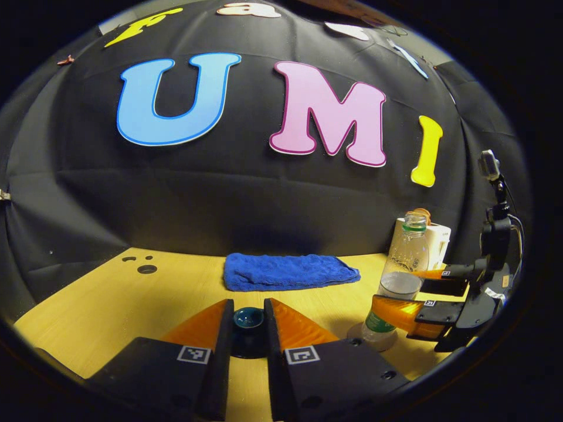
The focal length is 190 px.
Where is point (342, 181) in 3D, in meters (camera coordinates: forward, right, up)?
(0.486, 0.164, 0.089)

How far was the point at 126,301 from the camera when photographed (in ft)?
0.740

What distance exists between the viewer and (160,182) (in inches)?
15.44

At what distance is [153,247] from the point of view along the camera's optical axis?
0.480m

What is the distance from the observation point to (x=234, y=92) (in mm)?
349

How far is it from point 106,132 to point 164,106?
0.621ft

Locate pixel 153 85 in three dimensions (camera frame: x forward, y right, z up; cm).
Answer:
(27.8, -28.4, 35.4)

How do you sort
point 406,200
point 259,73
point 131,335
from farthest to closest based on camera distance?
1. point 406,200
2. point 259,73
3. point 131,335

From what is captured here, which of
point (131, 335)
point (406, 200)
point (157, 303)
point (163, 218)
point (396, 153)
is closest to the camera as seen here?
point (131, 335)

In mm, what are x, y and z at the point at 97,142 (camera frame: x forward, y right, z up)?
(289, -474, 220)

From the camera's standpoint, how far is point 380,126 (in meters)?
0.444

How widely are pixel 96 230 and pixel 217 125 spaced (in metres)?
0.535

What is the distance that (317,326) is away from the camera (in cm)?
9.5

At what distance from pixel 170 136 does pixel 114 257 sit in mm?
439

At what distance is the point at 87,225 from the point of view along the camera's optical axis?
0.360 m

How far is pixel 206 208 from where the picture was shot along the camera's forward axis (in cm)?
44.7

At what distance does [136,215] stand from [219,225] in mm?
246

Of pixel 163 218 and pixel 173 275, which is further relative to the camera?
pixel 163 218

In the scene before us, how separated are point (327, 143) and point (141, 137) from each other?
449 mm

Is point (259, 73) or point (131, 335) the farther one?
point (259, 73)

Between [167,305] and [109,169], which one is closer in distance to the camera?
[167,305]

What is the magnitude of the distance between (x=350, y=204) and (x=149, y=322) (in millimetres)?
566

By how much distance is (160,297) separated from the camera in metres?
0.280
